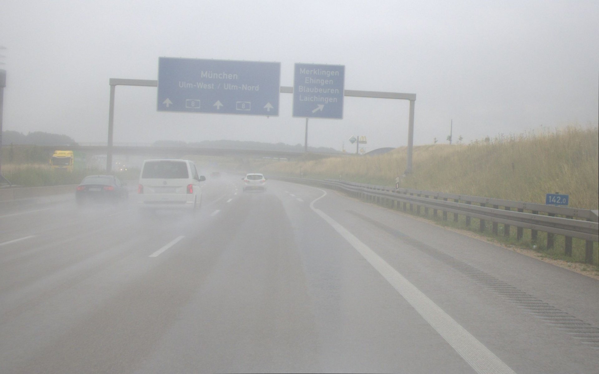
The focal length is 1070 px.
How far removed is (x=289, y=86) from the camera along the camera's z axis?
7990 centimetres

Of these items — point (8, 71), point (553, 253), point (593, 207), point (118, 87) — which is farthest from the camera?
point (118, 87)

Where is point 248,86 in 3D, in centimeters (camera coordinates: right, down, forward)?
(-368, -720, 7997)

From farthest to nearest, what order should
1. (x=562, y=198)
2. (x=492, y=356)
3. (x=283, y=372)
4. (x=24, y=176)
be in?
(x=24, y=176) > (x=562, y=198) > (x=492, y=356) > (x=283, y=372)

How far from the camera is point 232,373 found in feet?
26.7

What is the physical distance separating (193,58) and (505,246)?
5897cm

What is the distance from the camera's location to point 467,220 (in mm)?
32039

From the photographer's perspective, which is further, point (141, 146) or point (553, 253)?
point (141, 146)

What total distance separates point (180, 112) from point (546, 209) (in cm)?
5691

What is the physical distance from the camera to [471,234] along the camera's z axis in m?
26.9

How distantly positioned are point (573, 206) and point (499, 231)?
3.16m

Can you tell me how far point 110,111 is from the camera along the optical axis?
79.2m

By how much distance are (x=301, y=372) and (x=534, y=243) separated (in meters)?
15.5

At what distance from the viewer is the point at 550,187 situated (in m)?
25.1

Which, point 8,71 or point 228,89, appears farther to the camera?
point 228,89

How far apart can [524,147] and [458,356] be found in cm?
1673

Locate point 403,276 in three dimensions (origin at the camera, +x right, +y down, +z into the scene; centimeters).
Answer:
(158, 138, 1597)

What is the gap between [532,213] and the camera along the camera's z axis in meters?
25.0

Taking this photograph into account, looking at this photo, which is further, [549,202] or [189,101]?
[189,101]

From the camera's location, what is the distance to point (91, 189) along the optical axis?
140 ft

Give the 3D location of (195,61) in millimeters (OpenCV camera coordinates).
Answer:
(-7604, -9074, 79893)

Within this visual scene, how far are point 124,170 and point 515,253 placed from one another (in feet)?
202

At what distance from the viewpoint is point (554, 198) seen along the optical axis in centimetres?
2486
